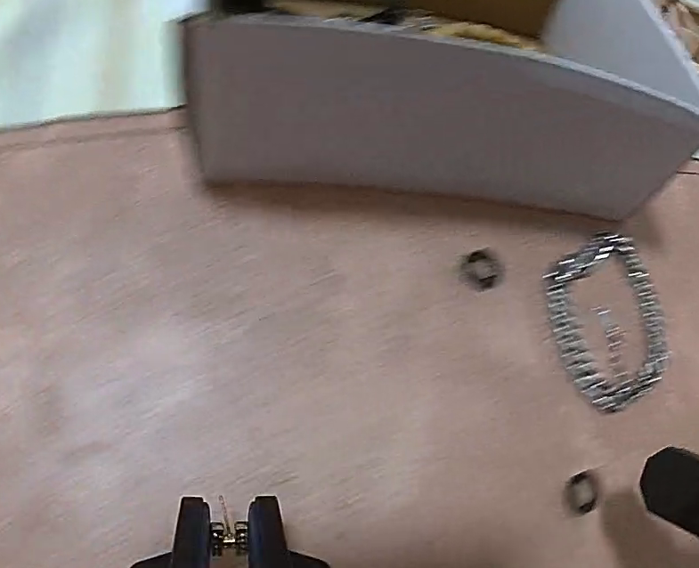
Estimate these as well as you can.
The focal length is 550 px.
Give me the depth of the point at (504, 422). Give it in cm. Roughly is fine.
Approx. 17 cm.
Camera-to-point at (299, 402) range in cm? Roughly is fine.
Approx. 15 cm.
Quick one: depth of the point at (228, 126) in cm? Roughly is fine.
Approx. 16 cm.
Camera-to-point at (640, 545) range in cm? Roughly is fine.
Approx. 16 cm.
